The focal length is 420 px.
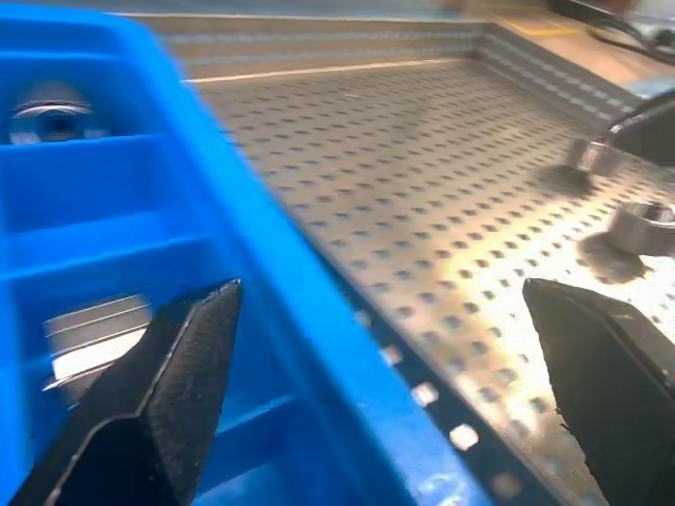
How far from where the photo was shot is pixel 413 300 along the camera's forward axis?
175 mm

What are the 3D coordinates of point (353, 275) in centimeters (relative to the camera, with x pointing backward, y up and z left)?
(-17.7, -0.9, -0.6)

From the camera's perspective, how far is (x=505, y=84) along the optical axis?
43.1cm

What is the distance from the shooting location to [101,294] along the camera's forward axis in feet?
0.39

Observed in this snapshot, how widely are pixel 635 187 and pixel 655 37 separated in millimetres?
687

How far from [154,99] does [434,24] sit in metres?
0.35

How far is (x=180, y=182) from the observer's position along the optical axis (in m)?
0.14

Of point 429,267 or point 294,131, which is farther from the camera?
point 294,131

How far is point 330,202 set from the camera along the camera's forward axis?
0.21 m

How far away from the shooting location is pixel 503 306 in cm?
18.8

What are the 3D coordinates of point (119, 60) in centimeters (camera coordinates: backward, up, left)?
(-16.2, 7.8, 8.8)

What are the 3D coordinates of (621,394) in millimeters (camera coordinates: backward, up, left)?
(-68, -23, -47)

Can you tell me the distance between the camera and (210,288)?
8.7 cm

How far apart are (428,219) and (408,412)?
15.3 centimetres

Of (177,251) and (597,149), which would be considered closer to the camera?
(177,251)

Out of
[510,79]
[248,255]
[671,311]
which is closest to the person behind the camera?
[248,255]

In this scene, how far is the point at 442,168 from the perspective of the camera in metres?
0.27

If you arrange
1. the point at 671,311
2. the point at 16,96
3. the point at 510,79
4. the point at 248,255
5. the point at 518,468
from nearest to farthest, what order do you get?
the point at 248,255
the point at 518,468
the point at 16,96
the point at 671,311
the point at 510,79

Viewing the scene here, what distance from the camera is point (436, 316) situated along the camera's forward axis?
6.75 inches

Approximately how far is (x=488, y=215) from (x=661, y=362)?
0.615 feet

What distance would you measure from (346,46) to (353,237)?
226 mm

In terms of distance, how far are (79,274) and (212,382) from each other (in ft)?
0.20

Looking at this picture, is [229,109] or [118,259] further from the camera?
[229,109]
